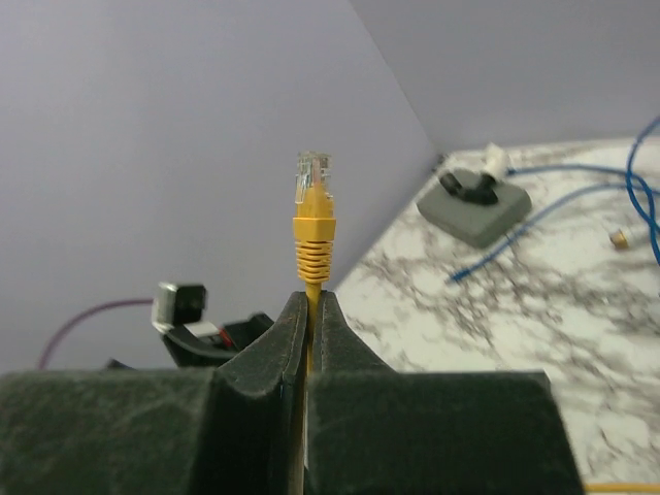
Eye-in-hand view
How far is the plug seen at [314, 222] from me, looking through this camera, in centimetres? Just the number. 12.9
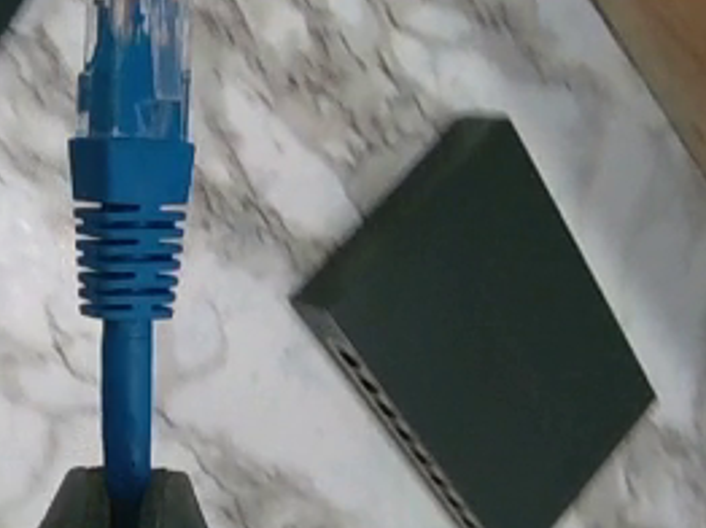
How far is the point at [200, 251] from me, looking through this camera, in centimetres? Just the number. 35.3
